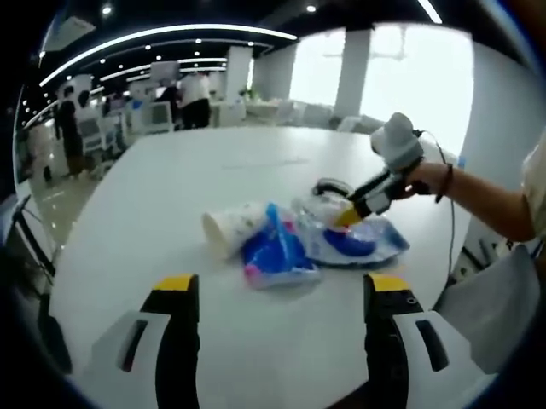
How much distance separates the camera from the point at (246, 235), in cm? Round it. 24 cm.
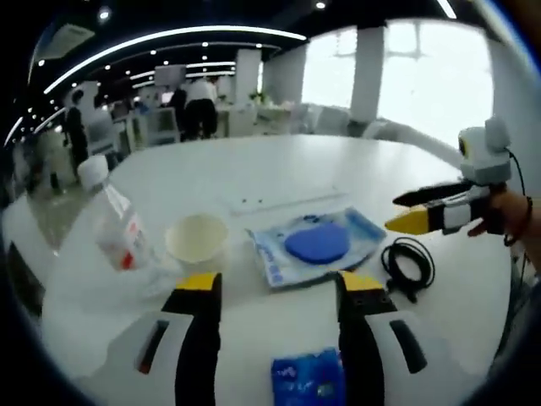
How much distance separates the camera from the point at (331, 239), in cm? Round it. 27 cm.
